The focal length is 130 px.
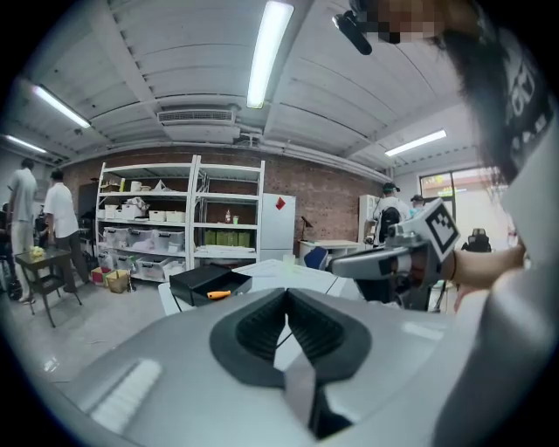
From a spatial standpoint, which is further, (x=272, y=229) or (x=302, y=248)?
(x=302, y=248)

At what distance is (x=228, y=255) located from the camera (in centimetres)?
176.5

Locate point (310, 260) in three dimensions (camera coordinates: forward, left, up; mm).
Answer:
(1573, -357, -472)

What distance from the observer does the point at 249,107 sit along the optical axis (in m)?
1.325

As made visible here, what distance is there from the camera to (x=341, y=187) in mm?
3082

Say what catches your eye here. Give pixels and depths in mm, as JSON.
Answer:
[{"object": "container", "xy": [196, 279], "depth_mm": 443}, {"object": "screwdriver", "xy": [219, 295], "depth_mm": 434}]

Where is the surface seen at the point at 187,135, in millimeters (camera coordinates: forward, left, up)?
(1841, 1718, 1588)

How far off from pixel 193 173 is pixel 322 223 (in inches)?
105.53

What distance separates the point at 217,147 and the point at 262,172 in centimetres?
131.5

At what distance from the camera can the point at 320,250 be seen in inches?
59.97

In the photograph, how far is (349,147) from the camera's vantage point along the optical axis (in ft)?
8.575

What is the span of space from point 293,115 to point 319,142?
95.5cm

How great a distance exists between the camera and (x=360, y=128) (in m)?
1.958

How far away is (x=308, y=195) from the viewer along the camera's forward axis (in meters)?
2.847

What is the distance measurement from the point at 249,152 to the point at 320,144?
5.165ft

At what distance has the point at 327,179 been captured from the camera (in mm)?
2975

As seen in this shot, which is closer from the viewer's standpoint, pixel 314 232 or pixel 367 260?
pixel 367 260

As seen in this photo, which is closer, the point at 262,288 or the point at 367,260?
the point at 367,260
